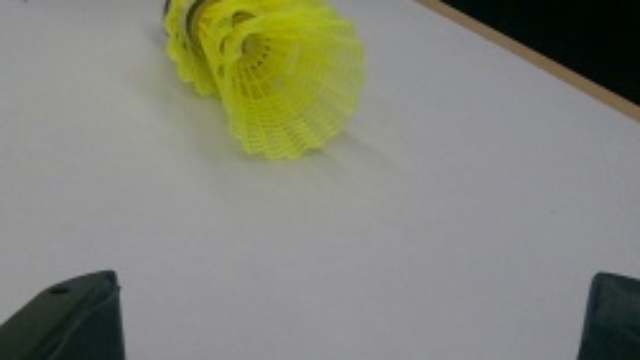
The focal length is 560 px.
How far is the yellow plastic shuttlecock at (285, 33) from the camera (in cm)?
23.4
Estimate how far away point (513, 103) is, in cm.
34.6
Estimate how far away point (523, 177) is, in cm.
28.0
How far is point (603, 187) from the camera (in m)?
0.291
